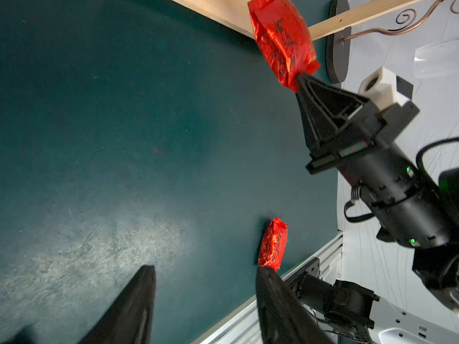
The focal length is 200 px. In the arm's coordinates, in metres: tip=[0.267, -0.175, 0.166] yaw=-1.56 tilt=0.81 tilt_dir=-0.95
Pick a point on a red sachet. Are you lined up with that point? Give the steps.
Red sachet: pixel (280, 29)
Where the gripper would land if lowered vertically: (109, 209)
Offset right in the image ≈ 0.142 m
Offset up in the image ≈ 0.175 m
Image right, in the arm's axes = (cos(yaw), sin(yaw)) = (cos(-1.56), sin(-1.56)) = (0.011, -1.000)
Image up, in the arm's axes = (-sin(yaw), cos(yaw)) = (1.000, 0.011)
Move = offset right × image right + offset up × image up = 0.142 × (0.011, -1.000) + 0.175 × (1.000, 0.011) = (0.177, -0.140) m
Goal = tip + move = (0.267, -0.175) + (0.177, -0.140) = (0.444, -0.315) m
Length of the move = √(0.177² + (-0.140)²) = 0.226 m
Lined up (within 0.02 m)? 0.226 ≥ 0.02, so no
